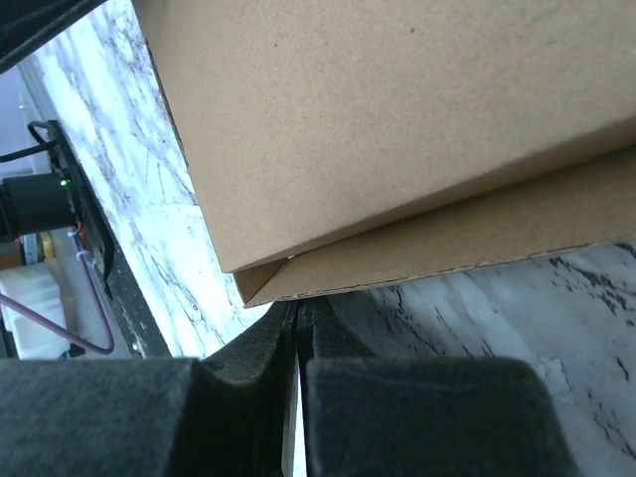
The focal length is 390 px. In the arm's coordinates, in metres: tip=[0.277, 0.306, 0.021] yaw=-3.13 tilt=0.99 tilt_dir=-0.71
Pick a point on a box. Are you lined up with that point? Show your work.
Box: pixel (334, 121)
Where the gripper would land, going straight down: (302, 288)
Error right in the image ≈ 0.044 m
Error up in the image ≈ 0.060 m
Image right, in the arm's axes = (cos(yaw), sin(yaw)) = (cos(-3.13), sin(-3.13)) = (-1.000, -0.012)
Image up, in the arm's axes = (-sin(yaw), cos(yaw)) = (0.012, -1.000)
Move = error right * image right + error up * image up = 0.044 * (-1.000, -0.012) + 0.060 * (0.012, -1.000) = (-0.043, -0.061) m
Target = tip + move = (0.277, 0.306) + (-0.043, -0.061) = (0.234, 0.245) m
Length of the move = sqrt((-0.043)^2 + (-0.061)^2) = 0.075 m
Lined up (within 0.02 m)? 0.075 >= 0.02, so no
